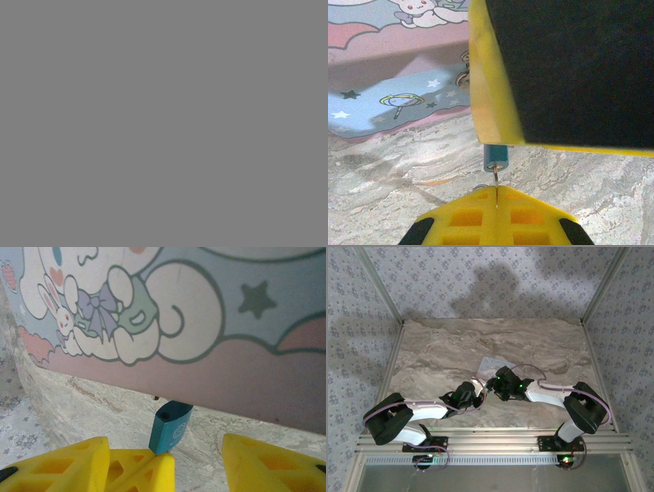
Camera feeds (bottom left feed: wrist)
Now determine: the spot at 137,352 or the spot at 146,458, which is farther from the camera?
Answer:
the spot at 146,458
Range to the cartoon tin at 203,323?
Answer:
47 millimetres
Which of these two is further from the camera: the spot at 206,446, the spot at 58,413?
Answer:
the spot at 58,413
